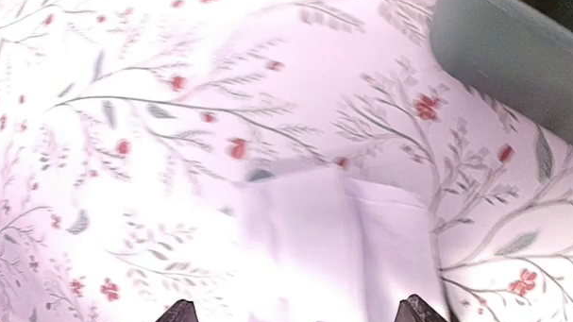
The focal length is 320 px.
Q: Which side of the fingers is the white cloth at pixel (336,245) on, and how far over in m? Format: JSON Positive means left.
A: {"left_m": -0.017}
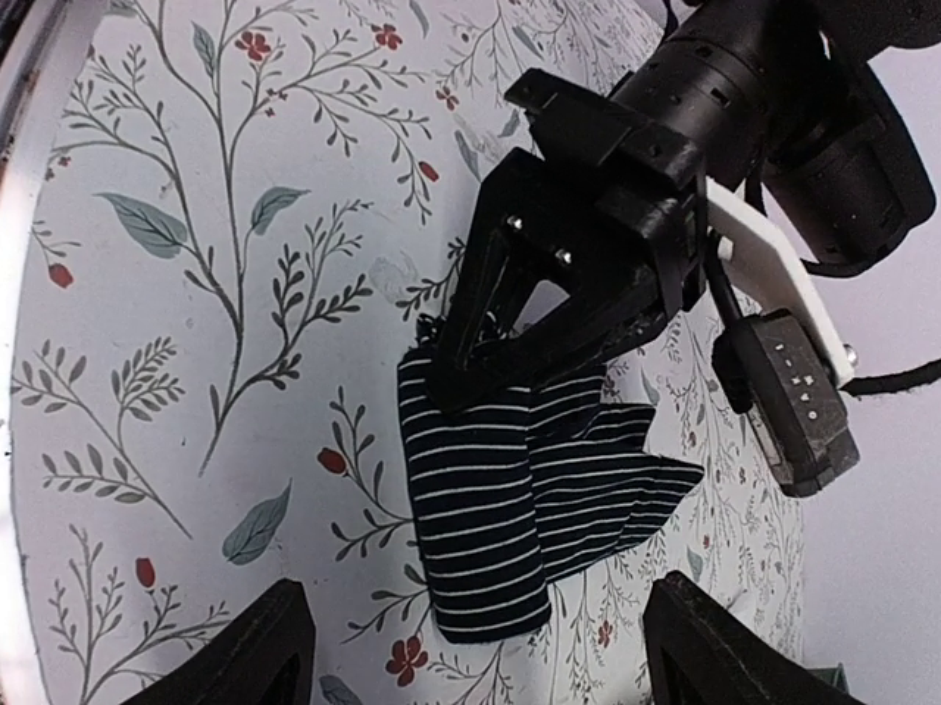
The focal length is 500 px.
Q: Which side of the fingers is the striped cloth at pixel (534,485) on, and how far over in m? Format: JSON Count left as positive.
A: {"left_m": -0.023}
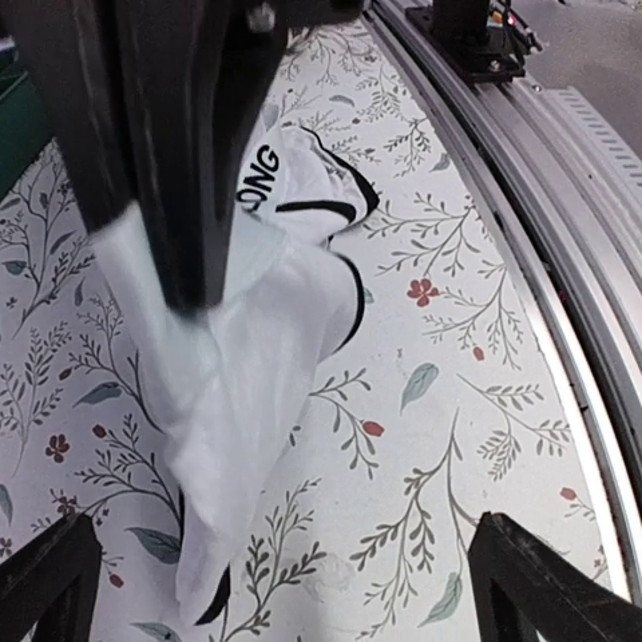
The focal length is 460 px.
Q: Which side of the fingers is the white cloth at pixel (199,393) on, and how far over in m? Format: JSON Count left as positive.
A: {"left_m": 0.013}
